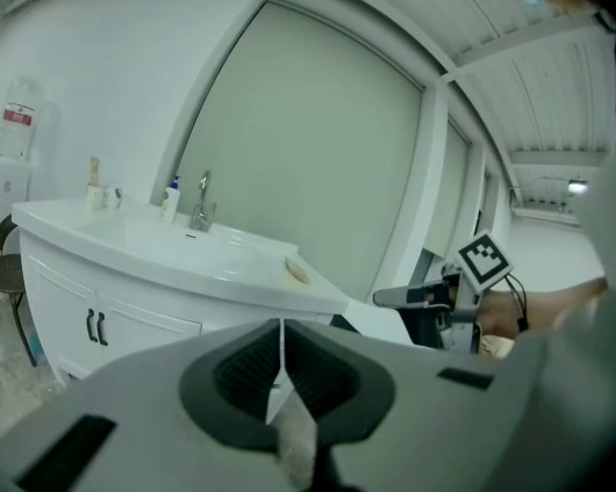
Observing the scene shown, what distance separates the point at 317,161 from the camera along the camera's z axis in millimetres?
1018

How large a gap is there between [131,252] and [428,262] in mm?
2568

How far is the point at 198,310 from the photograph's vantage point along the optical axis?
13.70 inches

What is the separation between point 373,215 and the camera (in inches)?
50.11

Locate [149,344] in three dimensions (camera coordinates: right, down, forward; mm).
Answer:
(-402, 269, 318)

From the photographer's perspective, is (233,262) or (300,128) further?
(300,128)

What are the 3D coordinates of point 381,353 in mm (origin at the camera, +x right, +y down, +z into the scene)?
(33, 47, 69)

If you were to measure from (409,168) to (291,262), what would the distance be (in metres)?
1.321

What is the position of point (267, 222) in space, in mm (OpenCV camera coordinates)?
(-232, -138, 990)

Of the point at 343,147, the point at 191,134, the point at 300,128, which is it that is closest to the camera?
the point at 191,134

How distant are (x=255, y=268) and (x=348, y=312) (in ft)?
1.441

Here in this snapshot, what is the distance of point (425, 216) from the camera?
1.266m

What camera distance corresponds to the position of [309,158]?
3.261 feet

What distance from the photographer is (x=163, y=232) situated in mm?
561

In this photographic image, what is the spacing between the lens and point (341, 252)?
4.059 ft

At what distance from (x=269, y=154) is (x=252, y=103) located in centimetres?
32.8

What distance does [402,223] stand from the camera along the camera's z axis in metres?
1.323

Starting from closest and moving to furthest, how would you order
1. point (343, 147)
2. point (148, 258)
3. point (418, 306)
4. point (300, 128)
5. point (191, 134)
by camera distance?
point (418, 306) < point (148, 258) < point (191, 134) < point (300, 128) < point (343, 147)

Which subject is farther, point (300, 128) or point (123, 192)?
point (300, 128)

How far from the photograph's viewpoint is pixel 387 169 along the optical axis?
1234 mm

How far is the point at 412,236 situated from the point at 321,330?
139.6 cm

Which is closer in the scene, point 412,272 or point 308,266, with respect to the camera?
point 308,266

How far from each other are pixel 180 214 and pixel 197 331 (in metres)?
0.568
